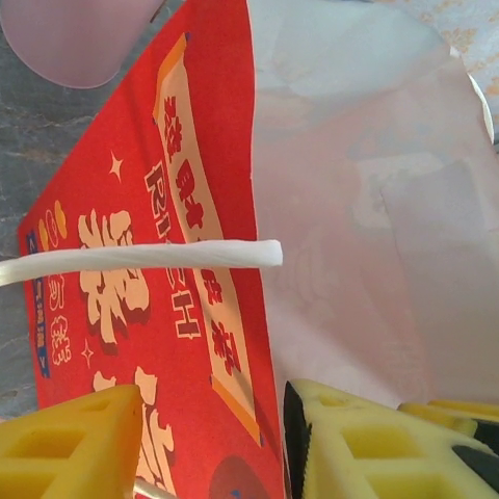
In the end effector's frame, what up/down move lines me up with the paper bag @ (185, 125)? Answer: up: 2.2 in
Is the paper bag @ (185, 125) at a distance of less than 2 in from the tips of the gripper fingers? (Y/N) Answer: N
